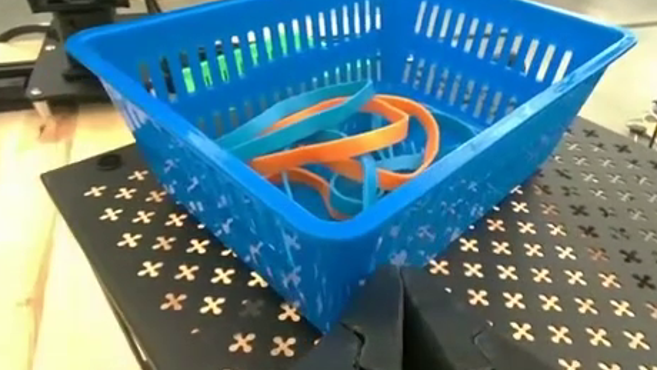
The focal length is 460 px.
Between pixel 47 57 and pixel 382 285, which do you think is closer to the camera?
pixel 382 285

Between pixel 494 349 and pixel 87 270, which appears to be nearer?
pixel 494 349

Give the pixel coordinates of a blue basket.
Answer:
[364, 115]

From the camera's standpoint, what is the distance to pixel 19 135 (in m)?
0.448

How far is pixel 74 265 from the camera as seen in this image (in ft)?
1.068

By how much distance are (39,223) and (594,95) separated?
8.201ft

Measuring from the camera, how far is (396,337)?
0.226ft

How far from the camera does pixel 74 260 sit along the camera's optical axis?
329 millimetres

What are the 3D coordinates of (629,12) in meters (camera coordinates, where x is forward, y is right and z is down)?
(3.152, 2.124, -1.223)

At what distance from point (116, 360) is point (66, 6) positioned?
1.121 ft

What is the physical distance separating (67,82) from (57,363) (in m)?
0.317

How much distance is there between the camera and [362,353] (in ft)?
0.210

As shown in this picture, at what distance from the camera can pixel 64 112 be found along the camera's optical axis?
481mm

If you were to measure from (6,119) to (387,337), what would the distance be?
0.519 metres

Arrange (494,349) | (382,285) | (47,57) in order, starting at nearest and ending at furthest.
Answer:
(494,349)
(382,285)
(47,57)

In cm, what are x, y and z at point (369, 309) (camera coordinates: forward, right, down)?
(7.9, 0.7, 2.2)

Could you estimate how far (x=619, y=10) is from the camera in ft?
10.405

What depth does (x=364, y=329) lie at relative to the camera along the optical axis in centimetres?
7.2
